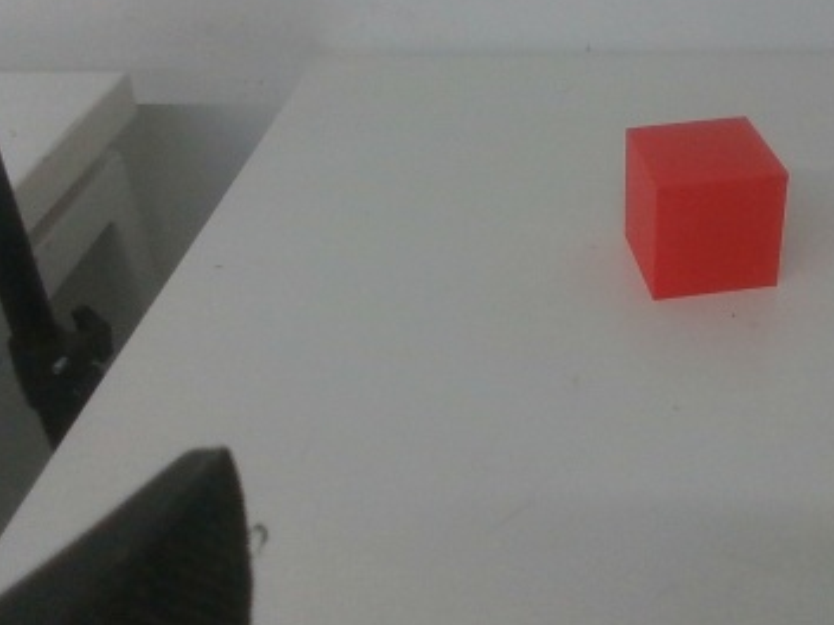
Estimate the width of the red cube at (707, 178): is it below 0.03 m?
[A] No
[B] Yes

[A] No

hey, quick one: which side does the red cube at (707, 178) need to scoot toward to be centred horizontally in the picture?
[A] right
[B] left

[B] left

